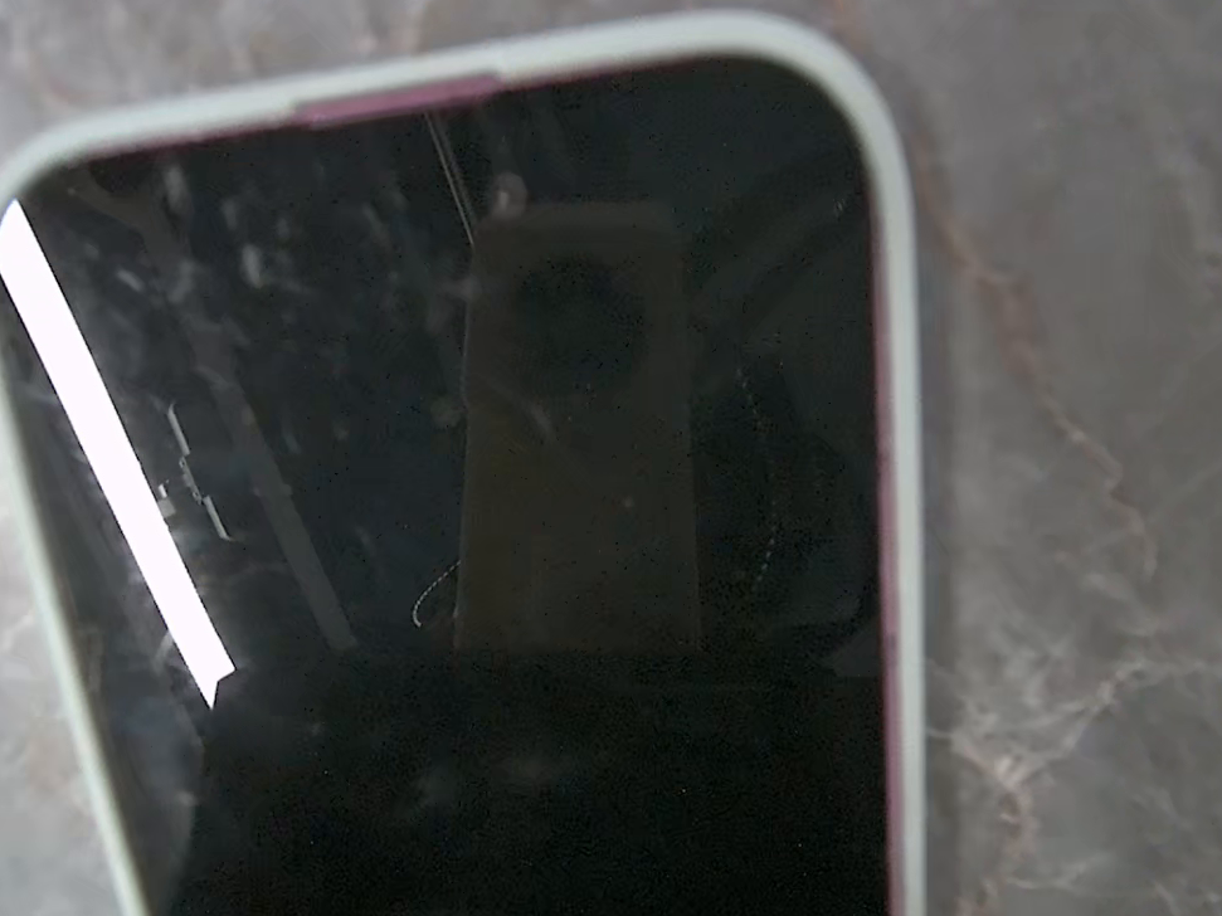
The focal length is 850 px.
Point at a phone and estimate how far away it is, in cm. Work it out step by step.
Pixel: (448, 345)
Endpoints: (69, 704), (921, 680)
Span in the image = sqrt((921 - 69)^2 + (704 - 680)^2) = 852 px
True span ≈ 8.6 cm
Distance from the camera = focal length * true span / span in the image = 850 * 8.6 / 852 = 8.6 cm
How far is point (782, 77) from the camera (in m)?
0.073
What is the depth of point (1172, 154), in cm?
7.4
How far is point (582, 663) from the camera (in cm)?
8.5
